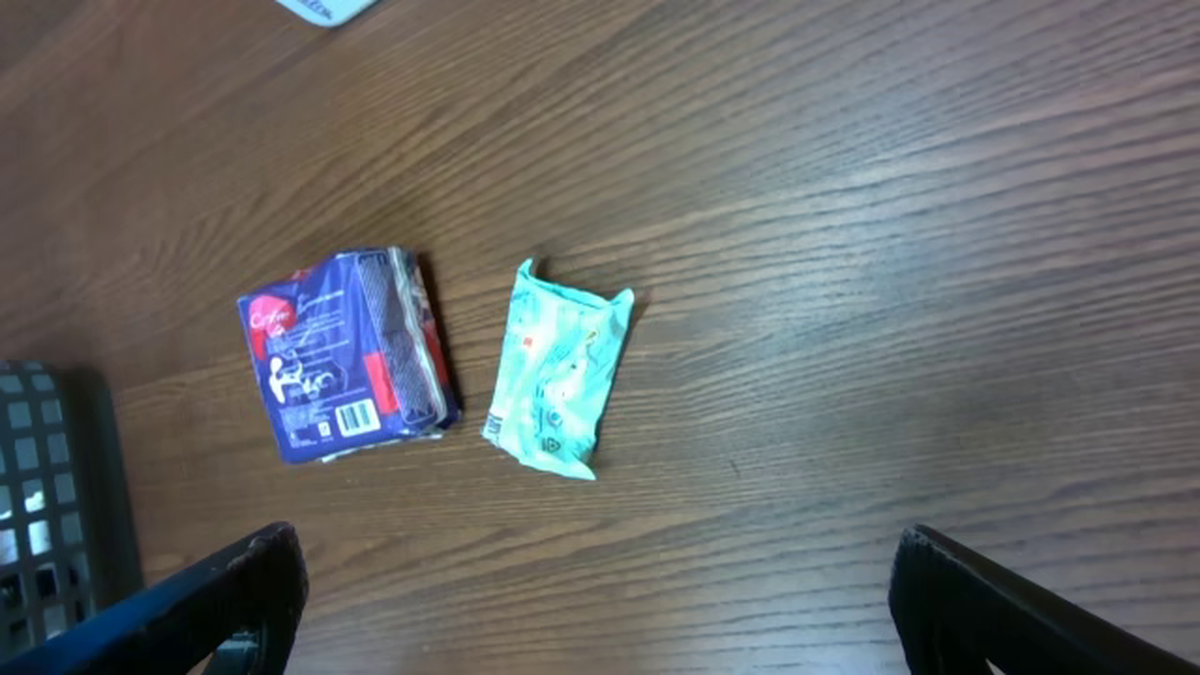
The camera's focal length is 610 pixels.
Q1. After rotating the photo 90 degrees clockwise, is the teal packet at (569, 327) higher or lower than the purple packet at (340, 327)?
A1. lower

Q2. Which one, the purple packet at (340, 327) or the teal packet at (569, 327), is not the rightmost of the two?
A2. the purple packet

